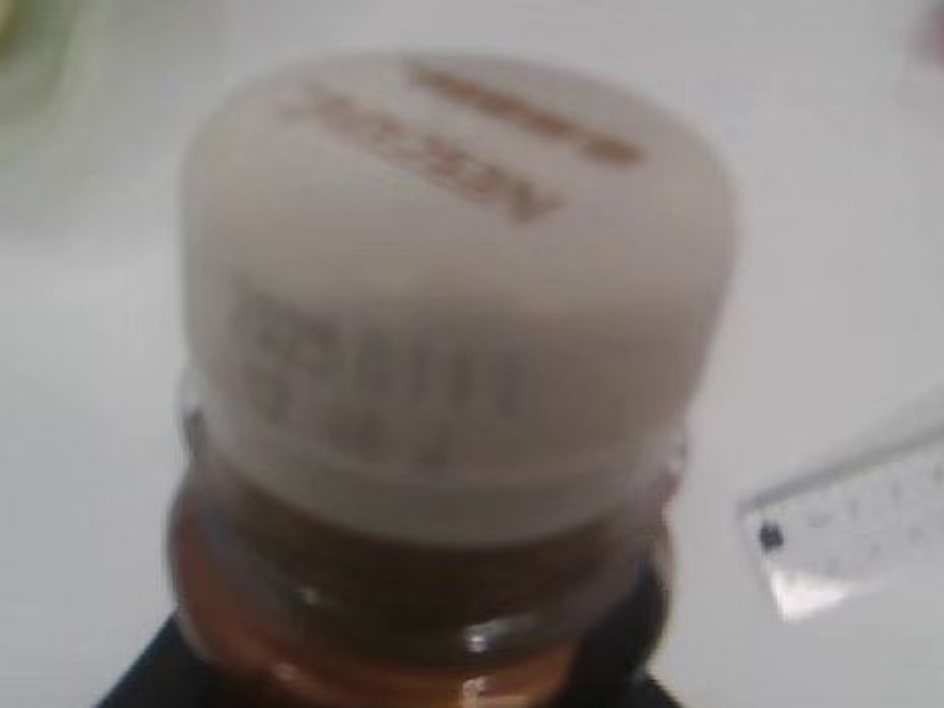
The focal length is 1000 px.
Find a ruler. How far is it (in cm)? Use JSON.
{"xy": [918, 506], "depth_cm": 24.0}
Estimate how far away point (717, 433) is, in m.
0.24
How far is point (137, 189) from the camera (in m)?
0.26
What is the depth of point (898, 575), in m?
0.24
